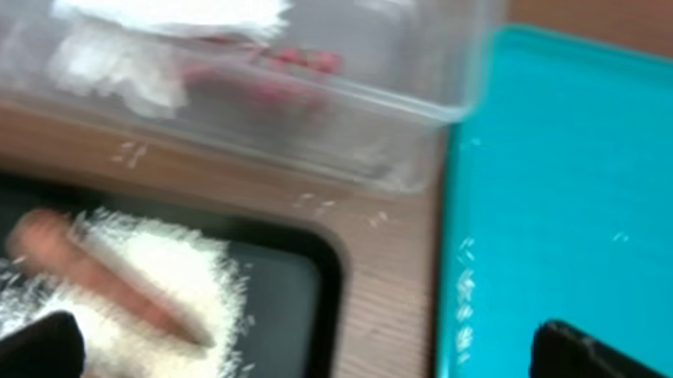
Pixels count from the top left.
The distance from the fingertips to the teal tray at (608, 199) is 12.6 inches.
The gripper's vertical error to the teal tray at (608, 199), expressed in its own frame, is 3.6 inches down.
